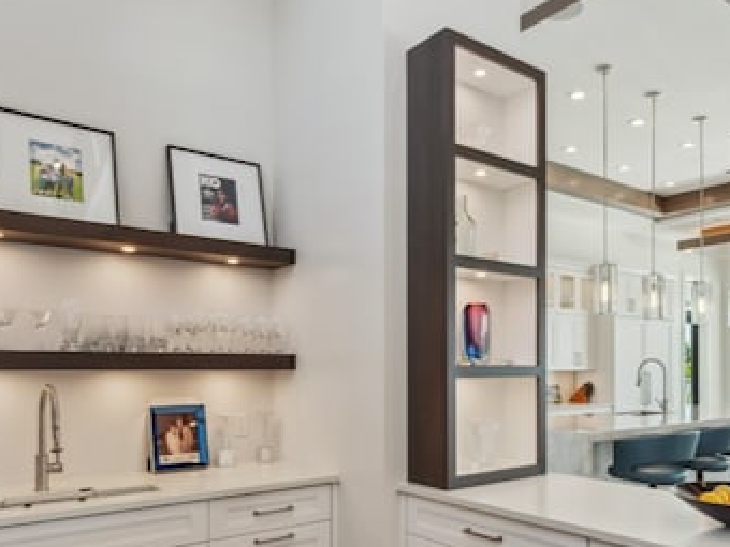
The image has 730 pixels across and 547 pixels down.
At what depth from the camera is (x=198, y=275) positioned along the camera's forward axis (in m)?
3.13

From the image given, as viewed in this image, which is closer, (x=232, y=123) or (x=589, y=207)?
(x=232, y=123)

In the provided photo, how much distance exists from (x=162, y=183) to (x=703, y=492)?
2.50 meters

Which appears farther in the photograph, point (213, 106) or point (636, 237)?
point (636, 237)

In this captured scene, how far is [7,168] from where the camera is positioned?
2679 millimetres

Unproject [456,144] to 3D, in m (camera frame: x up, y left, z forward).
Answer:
(0.46, -0.35, 2.53)

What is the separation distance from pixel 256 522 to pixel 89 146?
1669 millimetres

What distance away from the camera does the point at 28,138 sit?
276cm

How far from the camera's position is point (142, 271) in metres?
3.00

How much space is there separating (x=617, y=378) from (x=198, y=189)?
6352mm

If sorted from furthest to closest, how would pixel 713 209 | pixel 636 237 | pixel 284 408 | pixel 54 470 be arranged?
pixel 636 237
pixel 713 209
pixel 284 408
pixel 54 470

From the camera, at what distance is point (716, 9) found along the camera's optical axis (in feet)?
12.7

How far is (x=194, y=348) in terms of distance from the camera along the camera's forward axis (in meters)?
2.91

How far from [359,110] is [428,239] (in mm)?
645

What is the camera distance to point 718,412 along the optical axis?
536cm

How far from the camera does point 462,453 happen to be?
262 cm

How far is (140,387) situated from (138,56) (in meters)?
1.44

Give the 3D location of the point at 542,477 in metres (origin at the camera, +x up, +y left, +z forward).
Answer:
(-0.83, -0.72, 2.56)

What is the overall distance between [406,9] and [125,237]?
56.3 inches

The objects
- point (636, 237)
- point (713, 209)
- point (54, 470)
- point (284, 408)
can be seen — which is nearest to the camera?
point (54, 470)

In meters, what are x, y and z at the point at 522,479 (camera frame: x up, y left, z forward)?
(-0.83, -0.63, 2.53)

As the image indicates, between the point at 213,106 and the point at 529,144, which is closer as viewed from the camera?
the point at 529,144

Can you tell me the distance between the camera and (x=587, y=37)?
14.0ft
